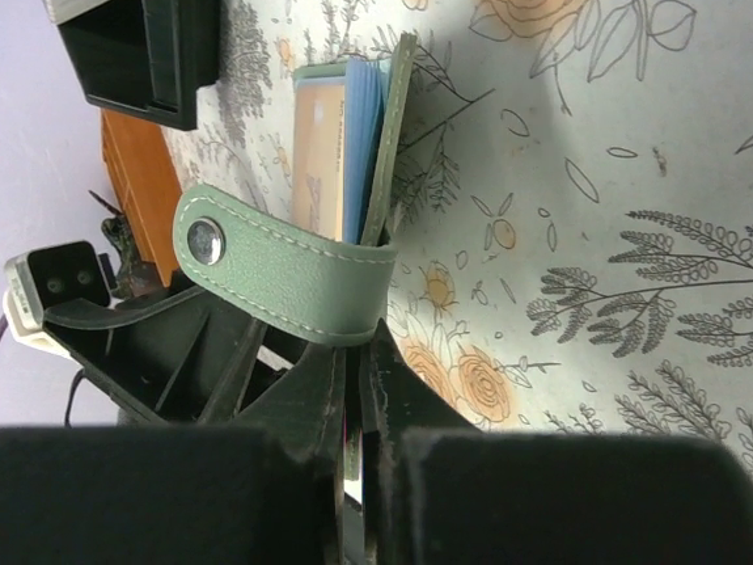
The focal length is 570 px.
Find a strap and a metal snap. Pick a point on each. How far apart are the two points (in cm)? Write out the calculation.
Strap: pixel (307, 282), depth: about 10.5 cm
Metal snap: pixel (206, 236), depth: about 11.1 cm
Gap in the image plane: about 2.2 cm
Depth gap = 11.1 - 10.5 = 0.6 cm
Total distance = sqrt(gap in the image plane^2 + depth gap^2) = sqrt(2.2^2 + 0.6^2) = 2.3 cm
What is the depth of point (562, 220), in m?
0.14
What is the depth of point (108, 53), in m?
0.36
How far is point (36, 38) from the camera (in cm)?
76.6
